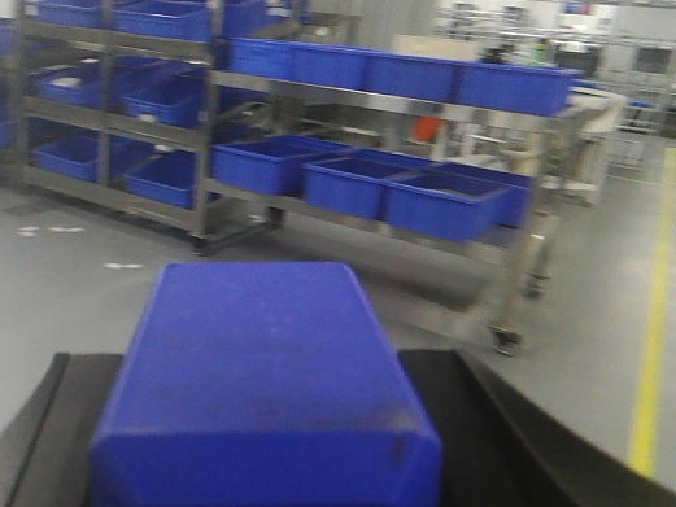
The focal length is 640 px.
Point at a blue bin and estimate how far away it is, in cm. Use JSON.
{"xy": [265, 425], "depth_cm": 7.7}
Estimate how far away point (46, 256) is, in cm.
272.9
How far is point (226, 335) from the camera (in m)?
0.099
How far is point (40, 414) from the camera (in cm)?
9.2
